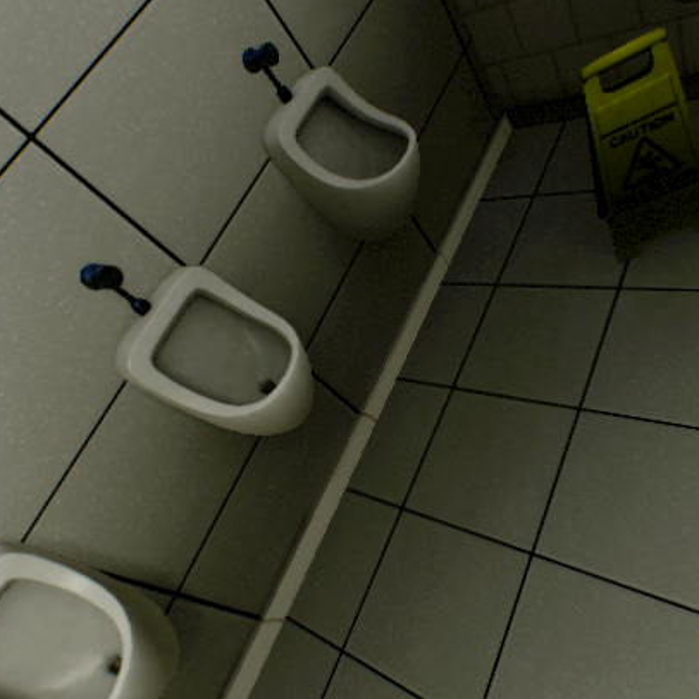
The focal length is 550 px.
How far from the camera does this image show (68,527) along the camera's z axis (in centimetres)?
144

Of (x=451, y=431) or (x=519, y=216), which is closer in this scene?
(x=451, y=431)

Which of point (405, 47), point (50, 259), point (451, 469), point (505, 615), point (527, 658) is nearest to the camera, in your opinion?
point (50, 259)

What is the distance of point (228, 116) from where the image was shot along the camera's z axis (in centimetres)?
166

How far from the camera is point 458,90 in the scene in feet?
8.10

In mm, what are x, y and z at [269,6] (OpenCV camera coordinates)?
(-232, -1031, 1723)

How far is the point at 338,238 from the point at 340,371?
49 cm

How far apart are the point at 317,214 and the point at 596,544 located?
1.38 metres

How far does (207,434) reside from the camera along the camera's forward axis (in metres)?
1.70

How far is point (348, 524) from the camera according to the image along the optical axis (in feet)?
6.72

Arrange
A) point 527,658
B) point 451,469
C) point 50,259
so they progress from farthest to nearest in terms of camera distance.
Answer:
point 451,469 > point 527,658 > point 50,259

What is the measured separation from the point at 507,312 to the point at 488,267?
0.93 ft

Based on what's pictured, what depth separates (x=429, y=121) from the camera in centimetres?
234

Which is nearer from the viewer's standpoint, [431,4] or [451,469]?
[451,469]

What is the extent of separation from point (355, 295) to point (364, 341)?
0.19m

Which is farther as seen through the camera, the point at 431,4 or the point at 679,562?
the point at 431,4

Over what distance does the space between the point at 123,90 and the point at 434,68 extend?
4.55ft

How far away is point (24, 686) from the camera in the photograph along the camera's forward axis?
4.40 feet

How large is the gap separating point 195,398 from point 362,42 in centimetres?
141

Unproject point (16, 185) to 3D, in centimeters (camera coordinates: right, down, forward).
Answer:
(-73, -36, 130)

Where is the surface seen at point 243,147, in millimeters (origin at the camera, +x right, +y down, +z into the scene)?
(-309, -602, 1703)

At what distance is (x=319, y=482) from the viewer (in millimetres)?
2069

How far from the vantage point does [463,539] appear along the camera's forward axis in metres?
1.76
